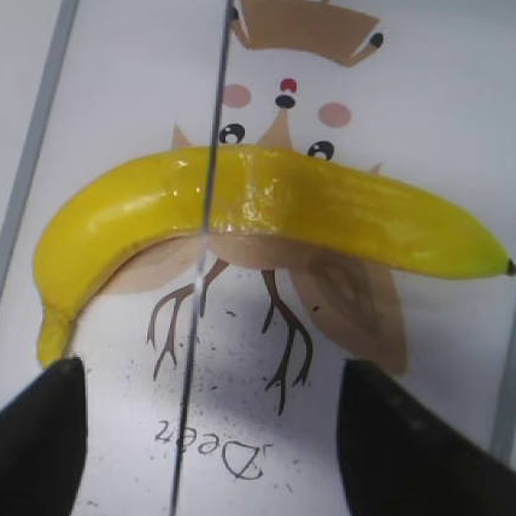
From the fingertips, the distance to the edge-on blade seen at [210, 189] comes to 11.3 centimetres.
